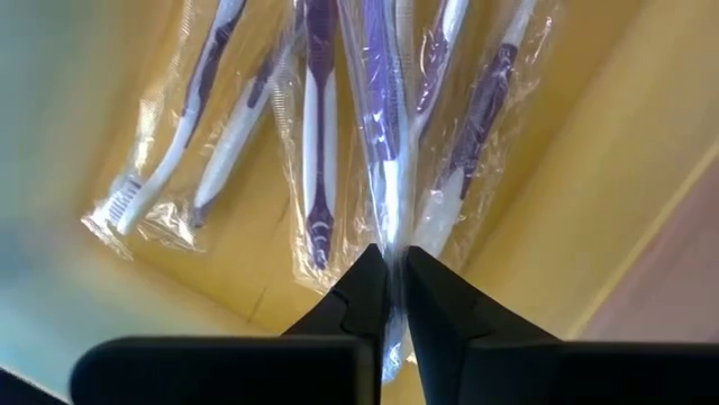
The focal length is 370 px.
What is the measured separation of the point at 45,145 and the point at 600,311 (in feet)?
0.776

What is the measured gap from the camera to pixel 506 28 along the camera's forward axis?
5.21 inches

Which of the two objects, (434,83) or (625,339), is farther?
(625,339)

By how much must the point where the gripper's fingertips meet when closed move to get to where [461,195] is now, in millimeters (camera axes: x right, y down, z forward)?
(29, -23, 33)

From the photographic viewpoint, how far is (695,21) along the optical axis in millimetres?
133

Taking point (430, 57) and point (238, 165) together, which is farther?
point (238, 165)

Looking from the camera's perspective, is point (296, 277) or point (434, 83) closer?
point (434, 83)

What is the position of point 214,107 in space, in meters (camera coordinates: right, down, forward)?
(-0.058, -0.039, 0.143)

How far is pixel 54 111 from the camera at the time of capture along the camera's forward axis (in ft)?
0.444

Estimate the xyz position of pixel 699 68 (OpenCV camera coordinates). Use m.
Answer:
(0.127, -0.052, 0.136)

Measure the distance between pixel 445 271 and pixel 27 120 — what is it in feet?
0.509

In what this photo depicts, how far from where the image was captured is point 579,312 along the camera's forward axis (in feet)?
0.518

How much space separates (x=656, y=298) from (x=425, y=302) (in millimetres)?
136

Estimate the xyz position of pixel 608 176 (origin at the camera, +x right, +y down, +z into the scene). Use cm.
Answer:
(10.0, -1.2, 14.6)

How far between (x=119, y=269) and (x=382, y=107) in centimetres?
13.4

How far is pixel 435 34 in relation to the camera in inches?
5.05

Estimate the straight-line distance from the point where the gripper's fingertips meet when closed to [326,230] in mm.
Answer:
45

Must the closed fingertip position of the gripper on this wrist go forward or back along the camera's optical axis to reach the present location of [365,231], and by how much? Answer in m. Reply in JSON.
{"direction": "forward", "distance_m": 0.037}

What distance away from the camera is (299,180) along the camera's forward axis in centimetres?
14.7

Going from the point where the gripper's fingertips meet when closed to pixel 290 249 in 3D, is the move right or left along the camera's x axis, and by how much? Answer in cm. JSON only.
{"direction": "left", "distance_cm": 4.1}

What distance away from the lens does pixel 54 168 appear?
0.474 ft

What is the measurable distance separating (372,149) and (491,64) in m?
0.055

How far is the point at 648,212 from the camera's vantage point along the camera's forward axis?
14.7cm

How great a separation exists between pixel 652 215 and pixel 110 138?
22.7 cm

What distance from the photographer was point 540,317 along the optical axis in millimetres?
160

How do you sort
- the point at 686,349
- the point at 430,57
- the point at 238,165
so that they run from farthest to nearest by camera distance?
the point at 238,165, the point at 430,57, the point at 686,349

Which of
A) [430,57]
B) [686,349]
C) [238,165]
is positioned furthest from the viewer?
[238,165]
